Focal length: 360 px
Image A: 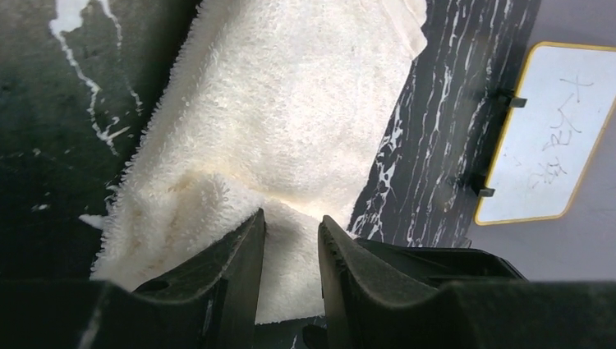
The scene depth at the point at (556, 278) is 714 millimetres.
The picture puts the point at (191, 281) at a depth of 77 millimetres.
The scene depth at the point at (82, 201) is 103 millimetres.
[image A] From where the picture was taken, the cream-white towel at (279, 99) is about 138 millimetres away.
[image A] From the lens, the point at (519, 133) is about 564 millimetres away.
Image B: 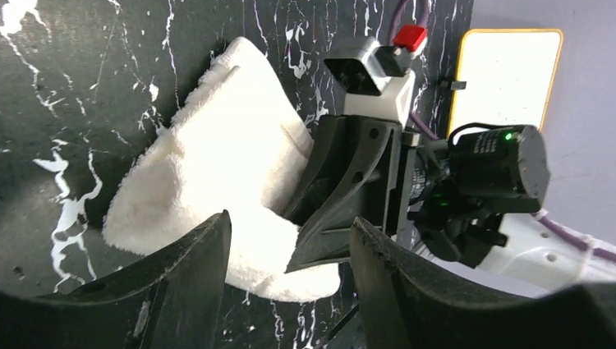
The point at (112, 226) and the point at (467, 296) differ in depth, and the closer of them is the point at (467, 296).
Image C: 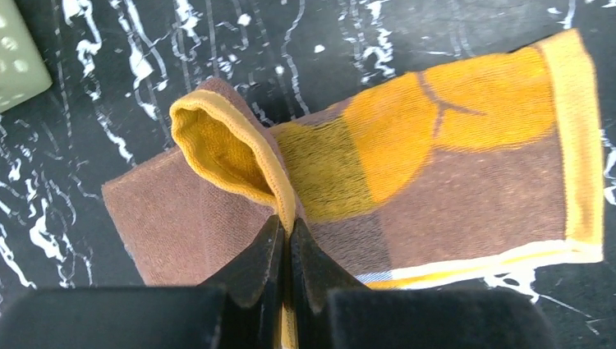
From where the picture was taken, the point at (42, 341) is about 30 millimetres away.
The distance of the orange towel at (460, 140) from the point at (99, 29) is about 239 millimetres.
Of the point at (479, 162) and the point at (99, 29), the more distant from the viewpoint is the point at (99, 29).
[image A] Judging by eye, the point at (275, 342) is 229 millimetres from the camera.
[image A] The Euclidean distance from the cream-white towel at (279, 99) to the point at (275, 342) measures 166 millimetres.
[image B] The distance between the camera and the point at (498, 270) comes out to 347 millimetres.
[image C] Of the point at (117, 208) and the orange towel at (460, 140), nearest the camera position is the orange towel at (460, 140).
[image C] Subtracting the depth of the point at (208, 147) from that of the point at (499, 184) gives 41 millimetres.
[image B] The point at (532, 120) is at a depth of 667 millimetres.
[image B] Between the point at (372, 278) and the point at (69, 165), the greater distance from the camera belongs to the point at (69, 165).
